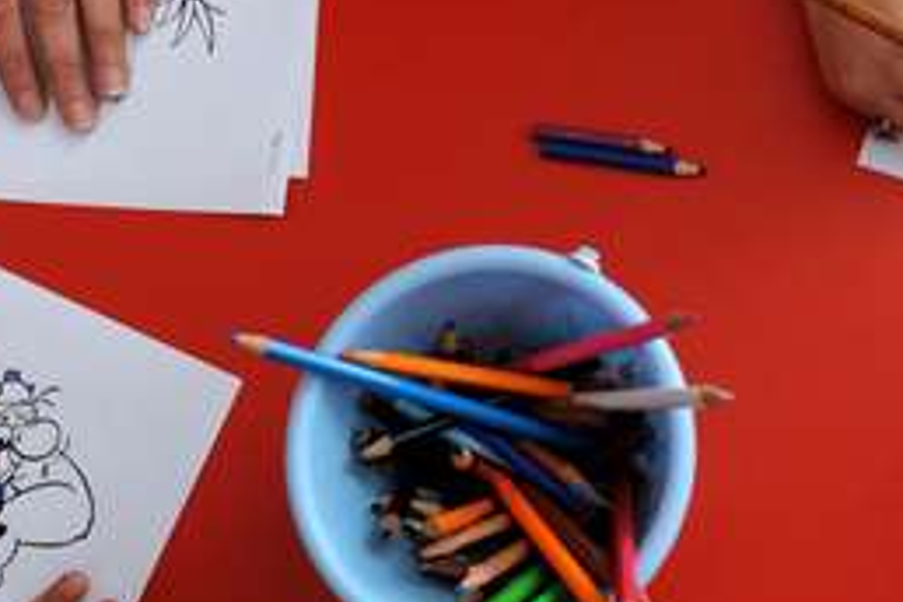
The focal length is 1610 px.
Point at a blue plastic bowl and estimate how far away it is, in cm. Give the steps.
Location: (491, 320)
Endpoints: (337, 596), (596, 260)
Size in the image = √((596 - 337)² + (596 - 260)²) = 424 px
Actual size ≈ 16.6 cm
Depth = focal length · actual size / size in the image = 1610 · 16.6 / 424 = 63.0 cm
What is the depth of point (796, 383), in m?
0.746
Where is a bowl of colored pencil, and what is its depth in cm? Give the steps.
Location: (491, 453)
Endpoints: (327, 582), (684, 316)
Size in the image = √((684 - 327)² + (582 - 316)²) = 445 px
Actual size ≈ 17.3 cm
Depth = focal length · actual size / size in the image = 1610 · 17.3 / 445 = 62.6 cm
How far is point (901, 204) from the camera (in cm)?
76.0
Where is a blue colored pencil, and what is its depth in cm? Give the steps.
Location: (414, 393)
Endpoints: (236, 337), (586, 446)
Size in the image = √((586 - 236)² + (446 - 337)²) = 367 px
Actual size ≈ 13.9 cm
Depth = focal length · actual size / size in the image = 1610 · 13.9 / 367 = 61.0 cm
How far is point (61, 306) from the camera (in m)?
0.781
